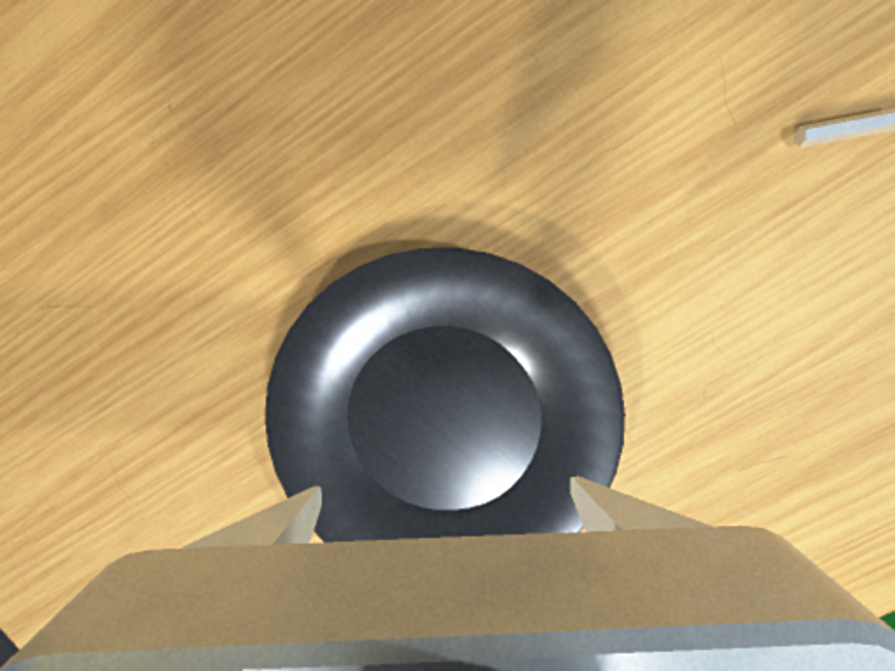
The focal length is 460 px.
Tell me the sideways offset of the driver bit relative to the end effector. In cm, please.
right by 17.2
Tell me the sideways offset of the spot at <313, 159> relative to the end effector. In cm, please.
left by 6.1
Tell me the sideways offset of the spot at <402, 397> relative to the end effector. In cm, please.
left by 2.1
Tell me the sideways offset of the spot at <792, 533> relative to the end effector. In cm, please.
right by 18.4
